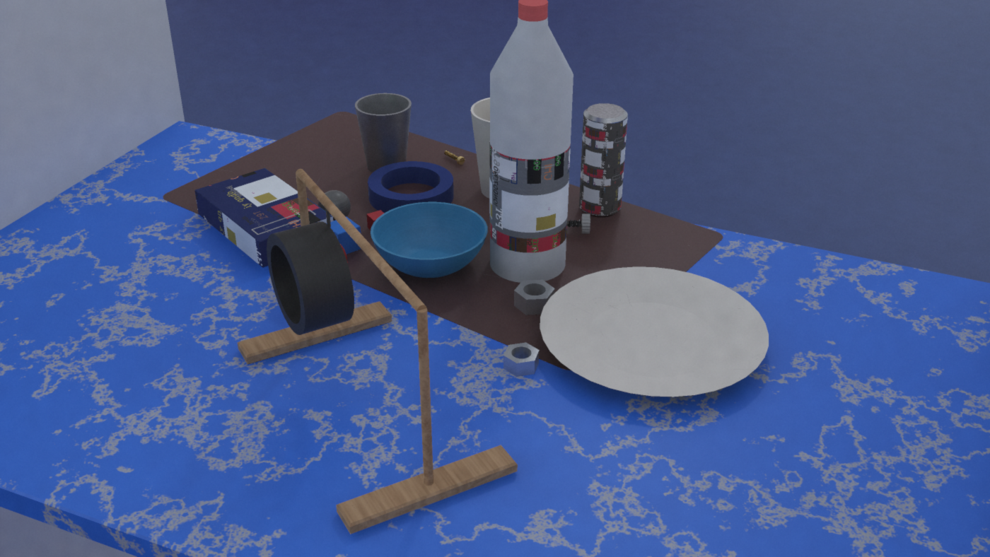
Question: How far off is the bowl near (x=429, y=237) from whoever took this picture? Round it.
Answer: 1.3 meters.

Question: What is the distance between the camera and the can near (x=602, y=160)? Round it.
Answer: 1.3 meters.

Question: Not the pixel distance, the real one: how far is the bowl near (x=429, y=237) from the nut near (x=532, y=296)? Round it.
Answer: 0.2 meters.

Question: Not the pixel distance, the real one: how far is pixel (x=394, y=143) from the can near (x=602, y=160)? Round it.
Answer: 0.3 meters.

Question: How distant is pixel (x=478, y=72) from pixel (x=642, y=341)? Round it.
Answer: 2.8 meters.

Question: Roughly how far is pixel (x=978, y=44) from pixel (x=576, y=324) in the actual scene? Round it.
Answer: 3.5 meters.

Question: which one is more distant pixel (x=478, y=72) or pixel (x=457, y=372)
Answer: Pixel (x=478, y=72).

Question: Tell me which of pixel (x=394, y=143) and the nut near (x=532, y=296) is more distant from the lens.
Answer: Pixel (x=394, y=143).

